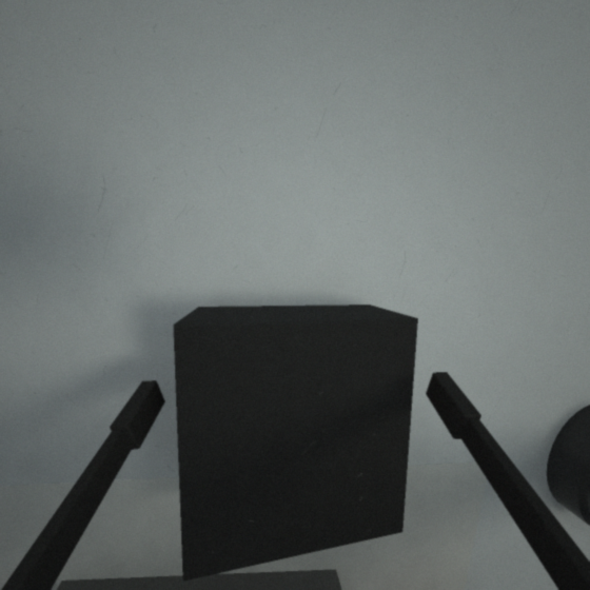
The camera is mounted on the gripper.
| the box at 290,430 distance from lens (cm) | 8.7 |
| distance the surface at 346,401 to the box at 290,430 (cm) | 2.4 |
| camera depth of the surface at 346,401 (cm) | 9.0 |
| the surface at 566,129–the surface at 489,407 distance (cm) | 18.5 |
